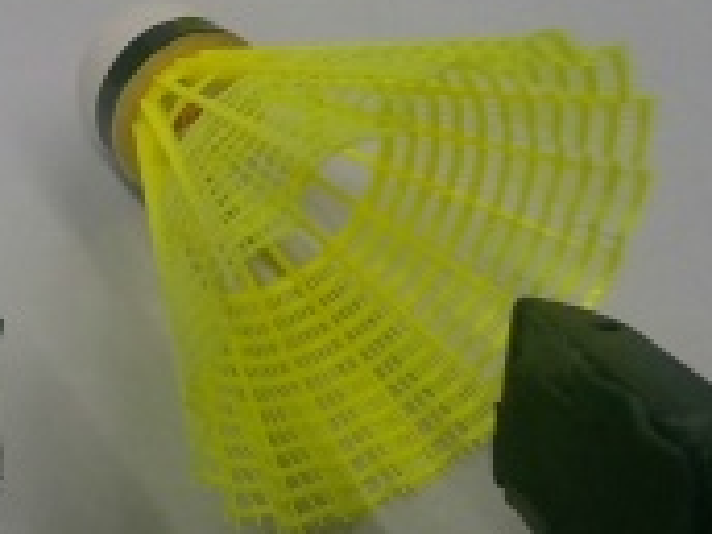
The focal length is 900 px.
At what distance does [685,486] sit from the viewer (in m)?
0.07

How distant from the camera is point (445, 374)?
13.5 cm

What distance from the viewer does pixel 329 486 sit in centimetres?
12.1

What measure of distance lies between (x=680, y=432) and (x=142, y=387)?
7.4 centimetres

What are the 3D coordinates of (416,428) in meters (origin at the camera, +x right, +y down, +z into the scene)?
(0.008, 0.023, 0.130)

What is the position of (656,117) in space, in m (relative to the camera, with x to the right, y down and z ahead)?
(0.053, -0.027, 0.181)

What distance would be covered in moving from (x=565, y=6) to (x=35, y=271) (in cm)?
12.4

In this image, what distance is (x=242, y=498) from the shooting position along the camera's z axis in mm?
117

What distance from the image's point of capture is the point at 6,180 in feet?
0.46

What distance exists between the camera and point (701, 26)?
202 mm

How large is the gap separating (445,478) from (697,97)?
100 millimetres

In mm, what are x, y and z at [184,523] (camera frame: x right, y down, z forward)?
(-22, 33, 113)

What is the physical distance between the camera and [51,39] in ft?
0.53

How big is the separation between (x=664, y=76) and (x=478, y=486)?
100 millimetres

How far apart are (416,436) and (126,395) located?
41 mm

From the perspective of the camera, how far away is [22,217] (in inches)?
5.36

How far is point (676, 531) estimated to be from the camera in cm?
7.1
